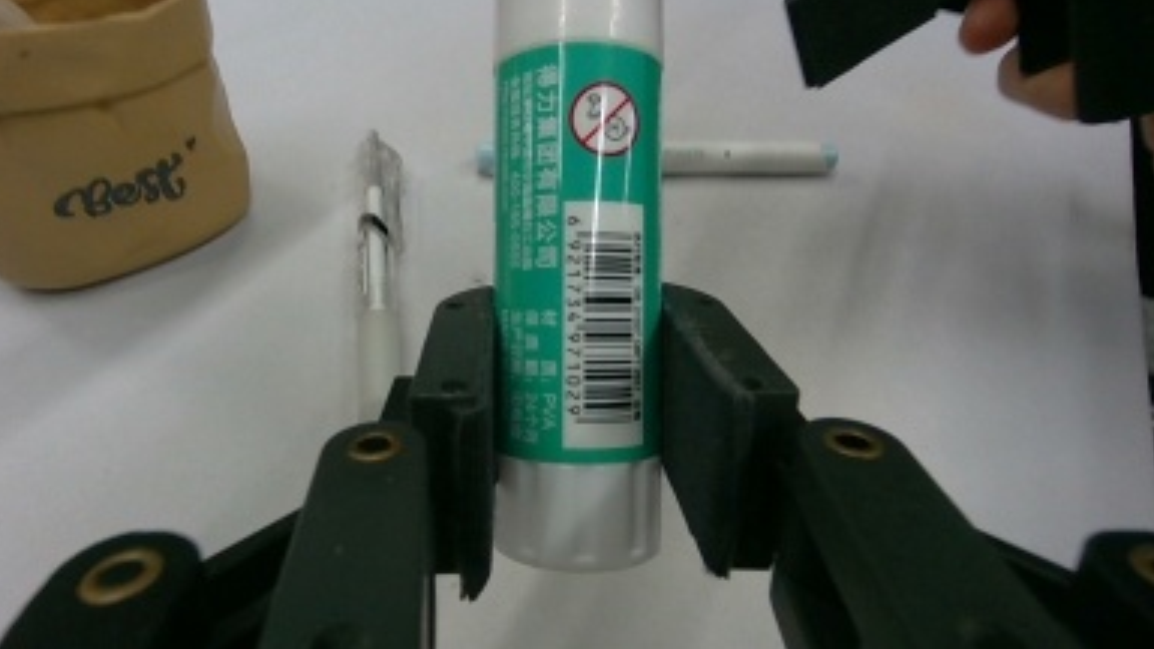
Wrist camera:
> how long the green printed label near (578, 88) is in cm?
The overall length of the green printed label near (578, 88) works out to 5 cm.
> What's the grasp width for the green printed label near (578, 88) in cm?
Side to side, the width of the green printed label near (578, 88) is about 2 cm.
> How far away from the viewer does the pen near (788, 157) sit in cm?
The distance between the lens and the pen near (788, 157) is 26 cm.
